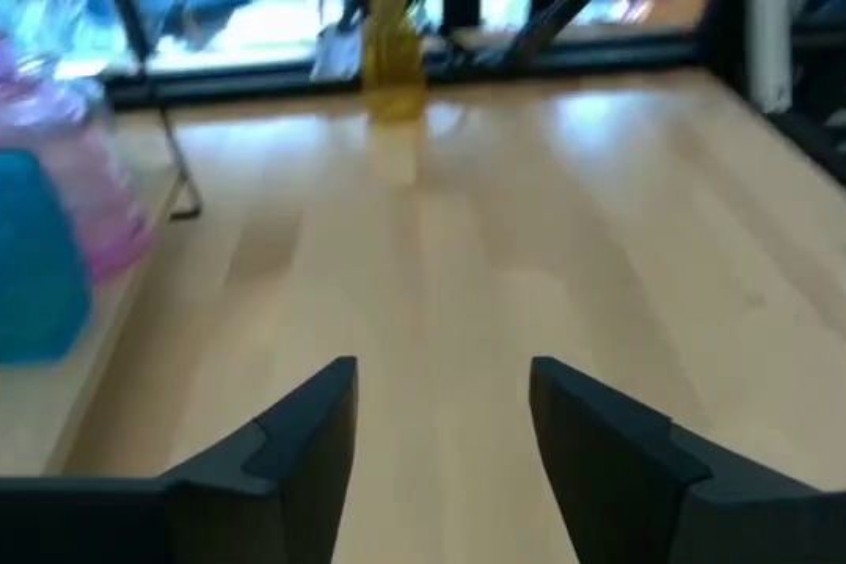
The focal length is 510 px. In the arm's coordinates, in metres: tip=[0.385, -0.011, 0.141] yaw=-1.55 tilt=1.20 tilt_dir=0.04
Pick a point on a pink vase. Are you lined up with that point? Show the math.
Pink vase: pixel (19, 112)
Going straight down, the gripper lands: below the image
Offset right in the image ≈ -0.194 m
Offset up in the image ≈ 0.173 m
Image right, in the arm's axes = (cos(yaw), sin(yaw)) = (cos(-1.55), sin(-1.55)) = (0.021, -1.000)
Image up, in the arm's axes = (-sin(yaw), cos(yaw)) = (1.000, 0.021)
Move = offset right × image right + offset up × image up = -0.194 × (0.021, -1.000) + 0.173 × (1.000, 0.021) = (0.169, 0.198) m
New position = tip + move = (0.385, -0.011) + (0.169, 0.198) = (0.554, 0.187) m
Length of the move = √(0.169² + 0.198²) = 0.260 m
Lined up (within 0.02 m)? 0.260 ≥ 0.02, so no
